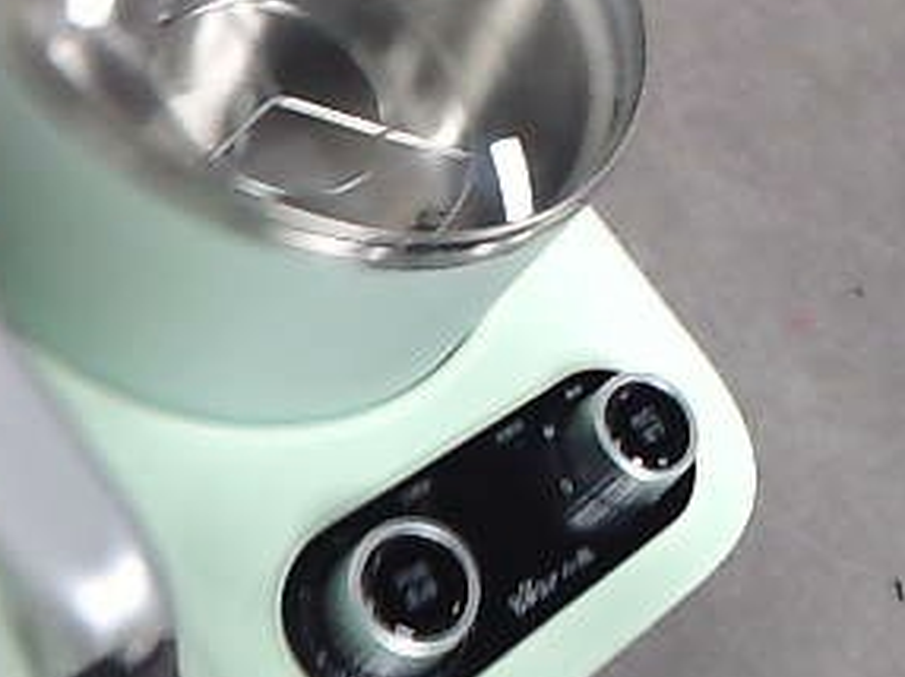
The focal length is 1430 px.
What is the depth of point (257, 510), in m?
0.346
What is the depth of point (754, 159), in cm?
57.6
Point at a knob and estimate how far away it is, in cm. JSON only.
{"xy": [406, 590], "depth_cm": 33.4}
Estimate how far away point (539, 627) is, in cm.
36.6
